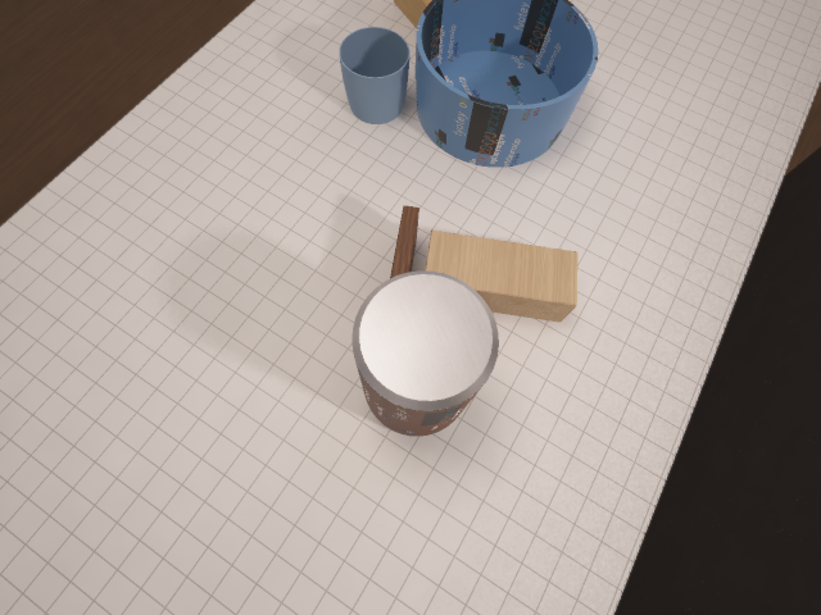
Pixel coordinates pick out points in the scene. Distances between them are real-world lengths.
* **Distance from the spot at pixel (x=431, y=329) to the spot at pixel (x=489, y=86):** 301 mm
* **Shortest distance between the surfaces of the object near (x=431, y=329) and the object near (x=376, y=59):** 195 mm
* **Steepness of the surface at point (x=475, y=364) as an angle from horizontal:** 0 deg
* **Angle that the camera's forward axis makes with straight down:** 22 deg
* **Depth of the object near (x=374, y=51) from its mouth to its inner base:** 49 mm
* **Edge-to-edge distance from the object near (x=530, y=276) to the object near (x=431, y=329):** 26 mm
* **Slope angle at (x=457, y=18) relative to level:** 88 deg
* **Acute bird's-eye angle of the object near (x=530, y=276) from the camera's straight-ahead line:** 86 deg
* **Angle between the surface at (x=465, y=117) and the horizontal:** 89 deg
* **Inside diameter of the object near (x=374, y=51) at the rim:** 55 mm
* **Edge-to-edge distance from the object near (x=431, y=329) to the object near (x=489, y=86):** 158 mm
